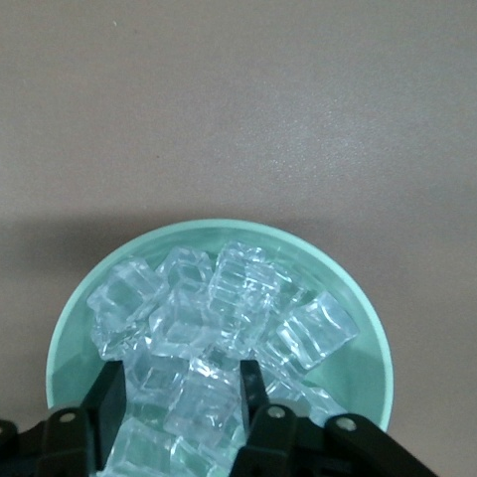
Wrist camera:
Q: Sorting detections by x descending, would the round green bowl at (357, 375) come after or before an object sitting exactly at the image centre?
A: Before.
Q: The round green bowl at (357, 375) would end up on which side, left or right, if the picture were turned through 180°?
A: Left.
